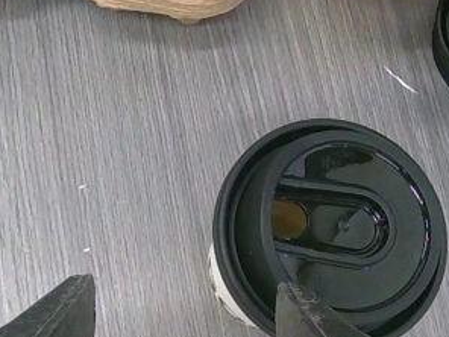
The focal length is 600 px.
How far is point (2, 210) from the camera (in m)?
0.315
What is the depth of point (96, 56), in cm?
34.1
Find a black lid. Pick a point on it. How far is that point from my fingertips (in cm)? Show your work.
Where the fingertips would meet: pixel (182, 297), depth ~ 14.9 cm
Black lid: pixel (328, 210), depth ~ 21.1 cm
Ahead = object depth - fingertip depth = 21.1 - 14.9 = 6.2 cm
Right of the fingertips ~ 5.1 cm
Down from the fingertips ~ -2.3 cm
Distance = sqrt(ahead**2 + right**2 + down**2) = sqrt(6.2**2 + 5.1**2 + (-2.3)**2) = 8.4 cm
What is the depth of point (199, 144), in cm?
33.7
